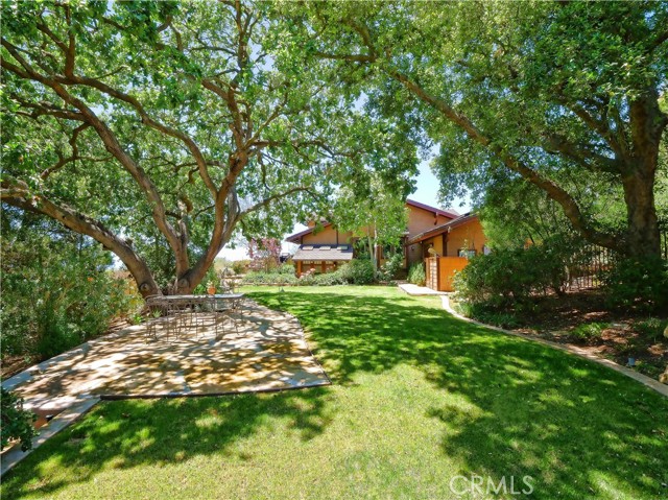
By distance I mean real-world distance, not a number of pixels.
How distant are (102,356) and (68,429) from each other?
9.20ft

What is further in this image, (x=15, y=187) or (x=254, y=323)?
(x=254, y=323)

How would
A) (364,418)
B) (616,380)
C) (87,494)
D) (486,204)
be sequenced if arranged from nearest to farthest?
(87,494) < (364,418) < (616,380) < (486,204)

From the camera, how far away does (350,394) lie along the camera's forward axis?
4.08 meters

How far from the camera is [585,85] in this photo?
5250 mm

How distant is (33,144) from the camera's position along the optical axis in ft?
26.9

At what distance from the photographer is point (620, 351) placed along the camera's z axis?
5477 mm

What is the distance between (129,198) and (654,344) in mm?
14592

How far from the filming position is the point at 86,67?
8.75m

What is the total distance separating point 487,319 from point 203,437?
738cm

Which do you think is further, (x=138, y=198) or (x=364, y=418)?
(x=138, y=198)

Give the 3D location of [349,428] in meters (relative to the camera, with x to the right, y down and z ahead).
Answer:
(0.15, 1.82, 3.31)

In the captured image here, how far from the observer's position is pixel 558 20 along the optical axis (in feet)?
19.4

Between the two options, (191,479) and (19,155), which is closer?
(191,479)

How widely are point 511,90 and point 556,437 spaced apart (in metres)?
7.10

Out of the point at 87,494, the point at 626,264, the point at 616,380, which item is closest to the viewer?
the point at 87,494

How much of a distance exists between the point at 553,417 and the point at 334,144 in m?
9.54

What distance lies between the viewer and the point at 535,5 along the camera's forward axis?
6590 mm

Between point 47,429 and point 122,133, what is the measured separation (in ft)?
32.1

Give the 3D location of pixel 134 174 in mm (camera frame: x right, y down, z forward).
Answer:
(-5533, -2080, 8977)

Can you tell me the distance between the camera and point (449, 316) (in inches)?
363

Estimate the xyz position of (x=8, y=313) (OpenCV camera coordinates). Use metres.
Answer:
(-5.58, 1.09, 5.56)

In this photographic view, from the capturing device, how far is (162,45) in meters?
5.98
